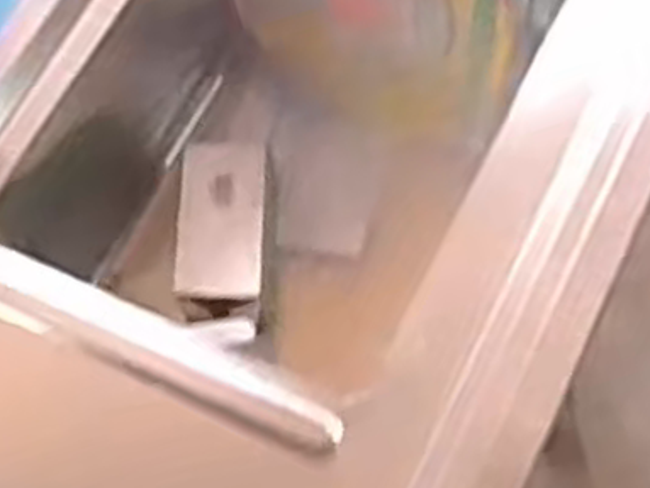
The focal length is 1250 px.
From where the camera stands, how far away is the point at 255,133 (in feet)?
3.750

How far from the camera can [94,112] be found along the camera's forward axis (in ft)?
3.452

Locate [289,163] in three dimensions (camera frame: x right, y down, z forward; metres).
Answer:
(-0.031, -0.071, 1.104)

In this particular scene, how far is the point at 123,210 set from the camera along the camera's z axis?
108.4cm

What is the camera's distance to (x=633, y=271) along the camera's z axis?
5.323 ft

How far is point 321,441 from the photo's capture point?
0.799m

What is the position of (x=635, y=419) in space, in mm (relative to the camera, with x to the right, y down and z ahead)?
(402, 227, 1590)

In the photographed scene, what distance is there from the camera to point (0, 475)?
0.897 meters

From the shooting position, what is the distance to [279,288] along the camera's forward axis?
1.084 metres

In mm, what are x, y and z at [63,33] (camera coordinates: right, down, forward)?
(-197, -160, 961)

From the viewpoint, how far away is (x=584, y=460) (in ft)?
5.048

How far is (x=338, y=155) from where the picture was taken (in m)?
1.092
